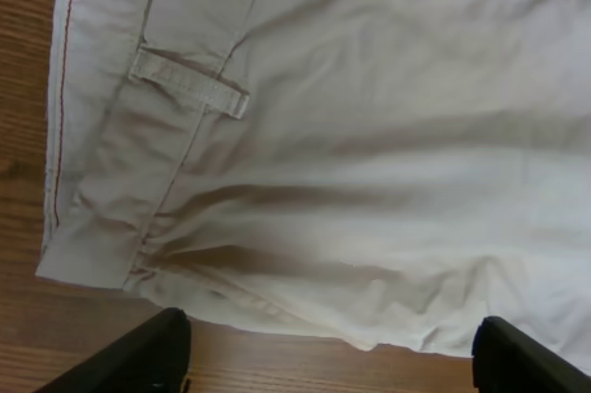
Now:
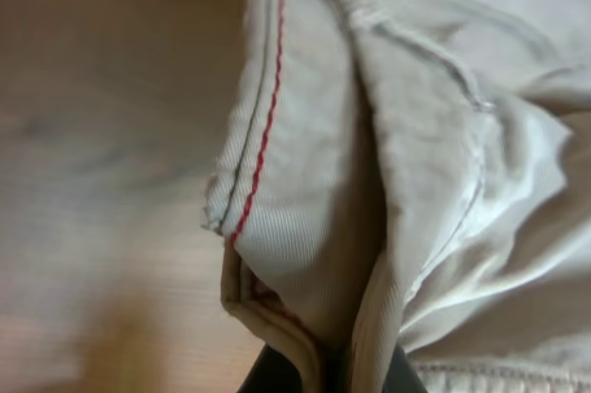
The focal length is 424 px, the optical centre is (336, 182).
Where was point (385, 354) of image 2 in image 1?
on the gripper
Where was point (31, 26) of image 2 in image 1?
out of view
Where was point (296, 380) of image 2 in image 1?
on the gripper
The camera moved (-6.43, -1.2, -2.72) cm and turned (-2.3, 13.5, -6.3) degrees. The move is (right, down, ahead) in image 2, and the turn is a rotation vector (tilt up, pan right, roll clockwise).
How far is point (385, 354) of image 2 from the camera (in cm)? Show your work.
Match in image 1: it moves with the camera, so can't triangulate
Depth by eye: about 7.1 cm
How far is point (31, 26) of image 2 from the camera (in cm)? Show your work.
Match in image 1: out of view, so can't triangulate
Depth by eye: about 18.0 cm
